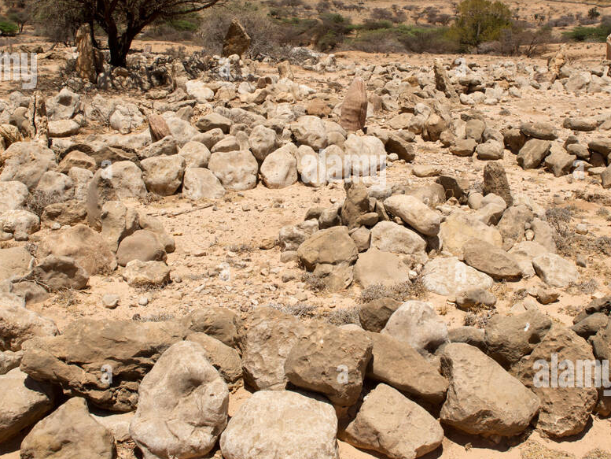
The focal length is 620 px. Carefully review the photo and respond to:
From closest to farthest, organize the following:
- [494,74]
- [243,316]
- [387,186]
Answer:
[243,316]
[387,186]
[494,74]

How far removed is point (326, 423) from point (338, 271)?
1.83m

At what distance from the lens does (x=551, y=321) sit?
386 centimetres

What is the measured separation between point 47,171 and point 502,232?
16.1 feet

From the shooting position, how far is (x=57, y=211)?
600 cm

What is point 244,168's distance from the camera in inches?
283

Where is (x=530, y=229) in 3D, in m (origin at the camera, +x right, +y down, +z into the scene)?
(2.13, 0.00, 5.74)

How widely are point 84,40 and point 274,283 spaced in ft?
29.4

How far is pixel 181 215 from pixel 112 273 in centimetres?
143

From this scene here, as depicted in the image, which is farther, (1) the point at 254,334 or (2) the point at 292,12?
(2) the point at 292,12

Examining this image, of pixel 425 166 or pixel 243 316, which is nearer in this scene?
pixel 243 316

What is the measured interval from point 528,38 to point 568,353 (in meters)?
17.9

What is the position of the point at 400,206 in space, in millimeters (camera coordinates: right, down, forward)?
(855, -205, 5489)

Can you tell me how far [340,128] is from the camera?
8496 mm

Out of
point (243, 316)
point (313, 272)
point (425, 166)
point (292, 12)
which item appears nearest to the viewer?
point (243, 316)

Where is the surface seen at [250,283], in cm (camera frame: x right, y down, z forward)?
(-43, 43, 497)

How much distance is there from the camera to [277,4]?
100ft

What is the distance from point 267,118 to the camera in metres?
9.23

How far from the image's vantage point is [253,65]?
49.1ft

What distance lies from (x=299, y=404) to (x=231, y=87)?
8844 millimetres

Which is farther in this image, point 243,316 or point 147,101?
point 147,101

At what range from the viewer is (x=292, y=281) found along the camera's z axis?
5.03 meters

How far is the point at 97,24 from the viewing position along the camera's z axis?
14.7 m
